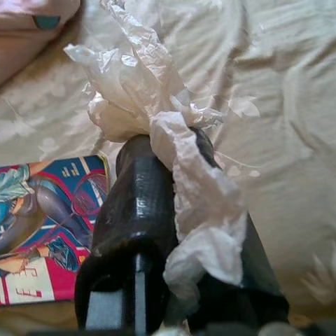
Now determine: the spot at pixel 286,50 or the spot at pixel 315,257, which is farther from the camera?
spot at pixel 286,50
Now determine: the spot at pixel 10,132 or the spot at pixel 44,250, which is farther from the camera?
spot at pixel 10,132
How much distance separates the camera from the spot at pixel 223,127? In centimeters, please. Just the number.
34.4
